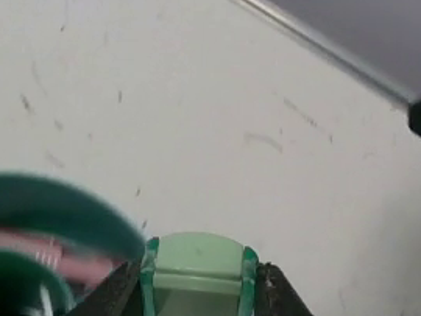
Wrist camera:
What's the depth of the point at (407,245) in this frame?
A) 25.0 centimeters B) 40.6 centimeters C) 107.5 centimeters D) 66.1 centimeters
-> B
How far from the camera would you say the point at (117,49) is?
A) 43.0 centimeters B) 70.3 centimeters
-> A
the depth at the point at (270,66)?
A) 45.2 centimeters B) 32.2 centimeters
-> A
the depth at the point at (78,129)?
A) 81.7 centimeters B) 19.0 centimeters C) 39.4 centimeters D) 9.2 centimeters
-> C
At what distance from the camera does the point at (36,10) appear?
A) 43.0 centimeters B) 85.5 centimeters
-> A
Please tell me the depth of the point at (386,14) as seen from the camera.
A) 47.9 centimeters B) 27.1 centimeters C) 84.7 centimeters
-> A
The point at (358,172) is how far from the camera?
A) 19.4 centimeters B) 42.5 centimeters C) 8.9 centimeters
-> B
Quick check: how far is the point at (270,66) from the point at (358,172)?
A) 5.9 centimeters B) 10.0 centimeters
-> B
